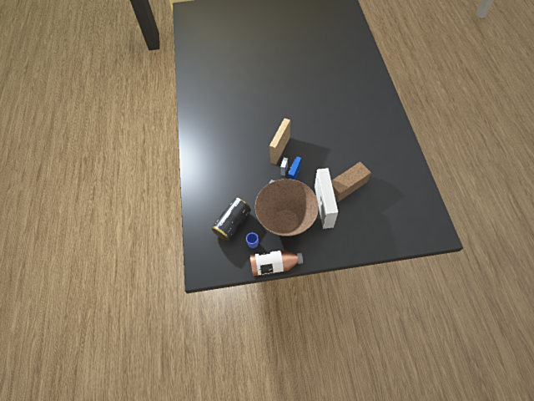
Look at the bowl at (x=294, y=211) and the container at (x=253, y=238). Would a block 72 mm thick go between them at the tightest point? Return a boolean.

False

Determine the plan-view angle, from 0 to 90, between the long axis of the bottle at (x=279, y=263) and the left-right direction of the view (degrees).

8 deg

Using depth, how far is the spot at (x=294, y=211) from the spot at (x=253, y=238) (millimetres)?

157 mm

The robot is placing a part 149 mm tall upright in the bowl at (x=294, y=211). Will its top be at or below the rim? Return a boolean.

False

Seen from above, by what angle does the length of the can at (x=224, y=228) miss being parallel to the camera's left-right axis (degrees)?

57 deg

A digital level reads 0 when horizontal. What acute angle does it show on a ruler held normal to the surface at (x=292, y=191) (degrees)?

29 deg

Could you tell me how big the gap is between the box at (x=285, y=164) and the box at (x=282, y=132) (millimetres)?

27 mm

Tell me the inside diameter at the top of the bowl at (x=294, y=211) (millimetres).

181 mm

